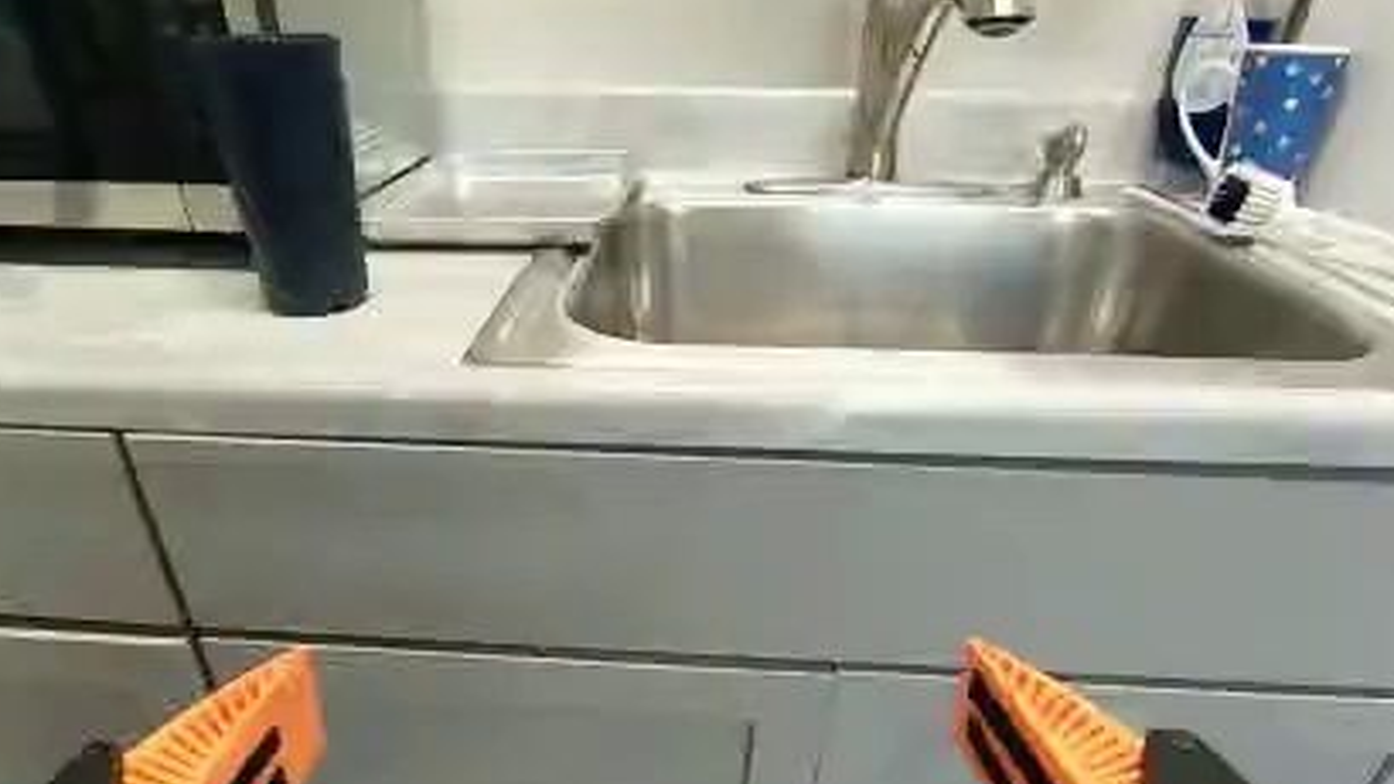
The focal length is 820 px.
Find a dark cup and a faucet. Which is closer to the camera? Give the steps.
Dark cup: pixel (270, 86), depth: about 48.0 cm
Faucet: pixel (908, 11), depth: about 77.6 cm
Comparison: 48.0 < 77.6
Answer: dark cup
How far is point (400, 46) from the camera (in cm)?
80.5
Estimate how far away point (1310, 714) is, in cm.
52.8
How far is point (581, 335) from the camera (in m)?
0.53
